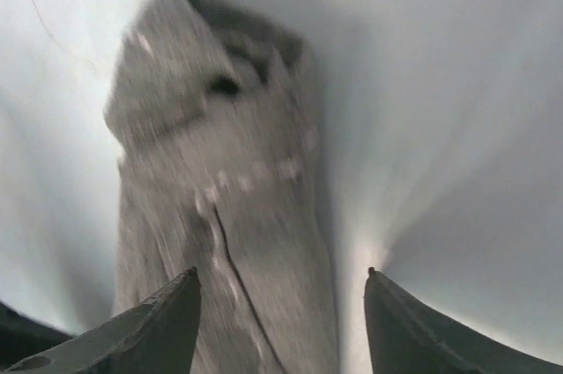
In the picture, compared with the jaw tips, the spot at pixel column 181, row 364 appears lower.
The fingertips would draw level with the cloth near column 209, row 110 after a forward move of 4.4cm.
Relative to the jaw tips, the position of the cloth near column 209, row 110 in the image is higher.
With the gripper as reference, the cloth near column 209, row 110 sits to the left.
